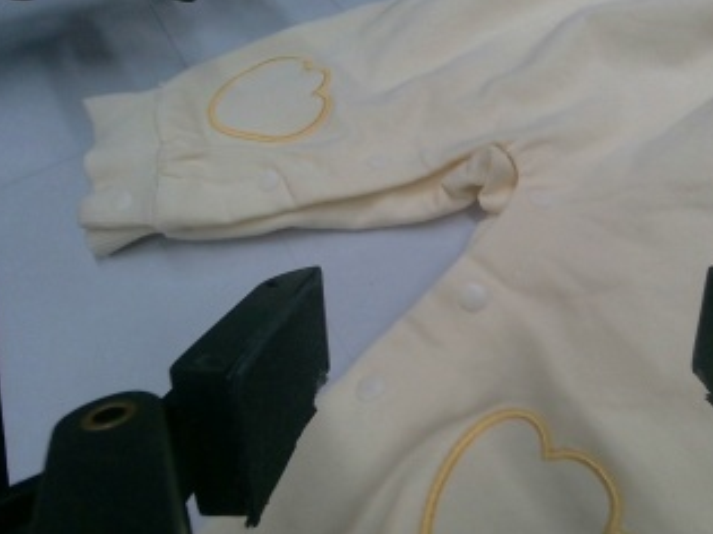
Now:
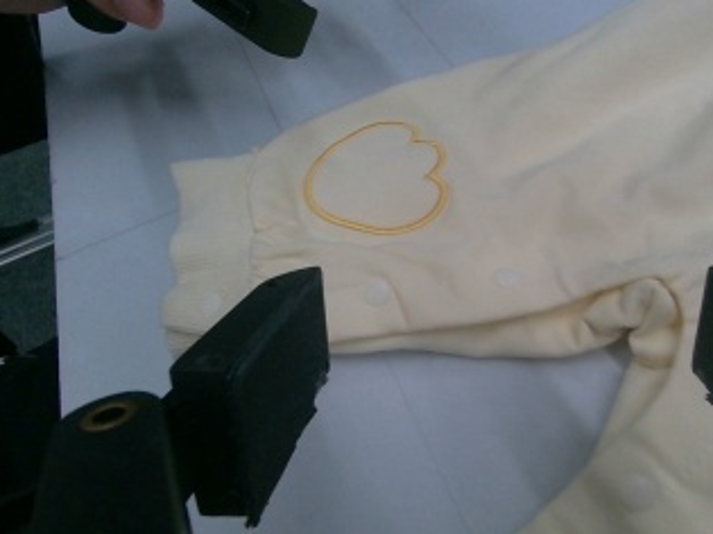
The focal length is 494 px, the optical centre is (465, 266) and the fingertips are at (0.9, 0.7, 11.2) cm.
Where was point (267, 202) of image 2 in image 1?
[172, 120]
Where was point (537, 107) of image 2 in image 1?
[411, 35]
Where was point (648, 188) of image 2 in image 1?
[499, 86]
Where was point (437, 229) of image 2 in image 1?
[321, 131]
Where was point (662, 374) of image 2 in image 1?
[498, 215]
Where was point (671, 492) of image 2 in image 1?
[500, 294]
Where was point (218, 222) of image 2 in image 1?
[128, 140]
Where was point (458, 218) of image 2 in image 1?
[339, 121]
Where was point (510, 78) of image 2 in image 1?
[389, 15]
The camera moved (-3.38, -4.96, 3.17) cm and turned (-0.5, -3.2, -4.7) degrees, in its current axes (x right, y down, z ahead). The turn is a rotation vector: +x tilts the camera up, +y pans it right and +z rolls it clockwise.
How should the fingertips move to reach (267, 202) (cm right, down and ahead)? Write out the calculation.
Same point in image 1: (172, 120)
Lens distortion: small
Corrected for the turn = (172, 120) rotated by (0.5, 3.2, 4.7) degrees = (220, 98)
Shift in y = 98 − 202 = -104 px
Pixels from centre = 98 − 266 = -168 px
Depth = (focal length × move down − pixels from centre × move ahead) ÷ shift = (494 × (-4.96) − (-168) × 3.17) ÷ (-104) = (-2450.24 − (-532.56)) ÷ (-104) = -1917.68 ÷ (-104) = 18.4 cm
Right of the camera = (x − centre x) × depth ÷ focal length = (267 − 465) × 18.4 ÷ 494 = -7.4 cm
Down from the camera = (y − centre y) × depth ÷ focal length = (202 − 266) × 18.4 ÷ 494 = -2.4 cm
Offset = (right, down, depth) − fingertips = (-7.4, -2.4, 18.4) − (0.9, 0.7, 11.2) = (-8.3, -3.1, 7.2) cm
Would the fingertips close on that exact spot? no
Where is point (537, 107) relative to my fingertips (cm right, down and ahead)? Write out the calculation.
Same point in image 1: (411, 35)
Lens distortion: small
Corrected for the turn = (411, 35) rotated by (0.5, 3.2, 4.7) degrees = (458, 28)
Shift in x = 458 − 537 = -79 px
Pixels from centre = 458 − 465 = -7 px
Depth = (focal length × move right − pixels from centre × move ahead) ÷ shift = (494 × (-3.38) − (-7) × 3.17) ÷ (-79) = (-1669.72 − (-22.19)) ÷ (-79) = -1647.53 ÷ (-79) = 20.9 cm
Right of the camera = (x − centre x) × depth ÷ focal length = (537 − 465) × 20.9 ÷ 494 = 3.0 cm
Down from the camera = (y − centre y) × depth ÷ focal length = (107 − 266) × 20.9 ÷ 494 = -6.7 cm
Offset = (right, down, depth) − fingertips = (3.0, -6.7, 20.9) − (0.9, 0.7, 11.2) = (2.1, -7.4, 9.7) cm
Would the fingertips close on that exact spot? no
